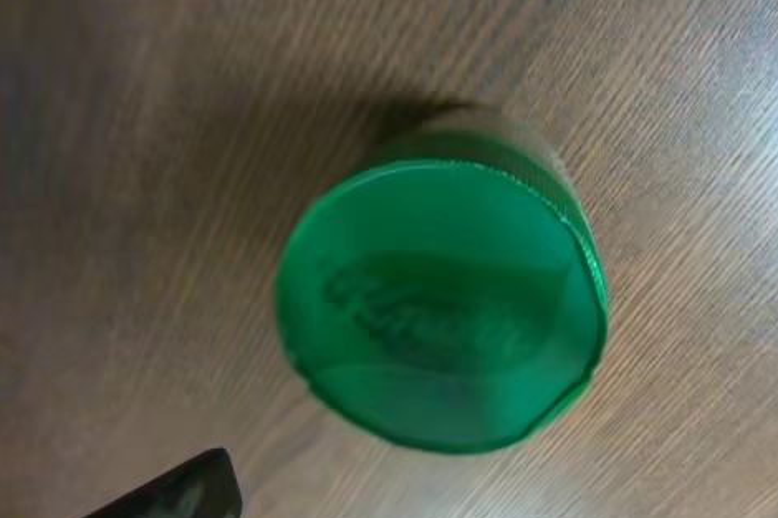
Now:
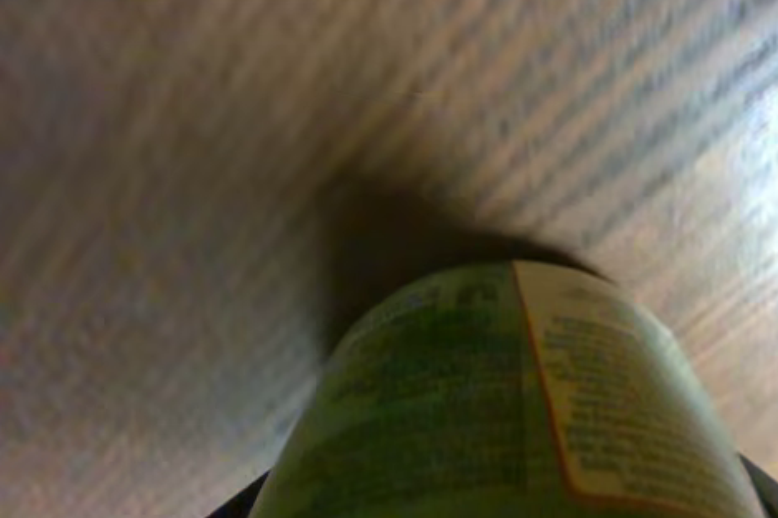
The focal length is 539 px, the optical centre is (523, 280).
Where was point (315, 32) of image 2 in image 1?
[339, 40]
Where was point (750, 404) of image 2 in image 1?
[613, 212]
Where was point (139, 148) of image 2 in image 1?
[269, 110]
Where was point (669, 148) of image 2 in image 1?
[513, 63]
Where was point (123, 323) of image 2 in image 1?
[265, 208]
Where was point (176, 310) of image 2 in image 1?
[290, 196]
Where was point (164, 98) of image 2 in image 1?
[278, 83]
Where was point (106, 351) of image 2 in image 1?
[258, 227]
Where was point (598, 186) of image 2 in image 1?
[484, 90]
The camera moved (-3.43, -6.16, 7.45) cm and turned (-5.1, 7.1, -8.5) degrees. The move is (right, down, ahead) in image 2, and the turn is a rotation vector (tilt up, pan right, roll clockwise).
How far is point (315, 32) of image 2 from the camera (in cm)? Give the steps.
Same point in image 1: (339, 40)
Lens distortion: small
With the camera's turn undone = (339, 40) rotated by (5.1, -7.1, 8.5) degrees = (296, -67)
Shift in y = -67 - 32 = -99 px
Pixels from centre = -67 - 280 = -347 px
Depth = (focal length · move down - pixels from centre · move ahead) / shift = (539 · (-6.16) - (-347) · 7.45) / (-99) = (-3320.24 - (-2585.15)) / (-99) = -735.09 / (-99) = 7.4 cm
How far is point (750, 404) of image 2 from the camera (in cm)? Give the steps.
Same point in image 1: (613, 212)
Lens distortion: small
With the camera's turn undone = (613, 212) rotated by (5.1, -7.1, 8.5) degrees = (559, 173)
Shift in y = 173 - 404 = -231 px
Pixels from centre = 173 - 280 = -107 px
Depth = (focal length · move down - pixels from centre · move ahead) / shift = (539 · (-6.16) - (-107) · 7.45) / (-231) = (-3320.24 - (-797.15)) / (-231) = -2523.09 / (-231) = 10.9 cm
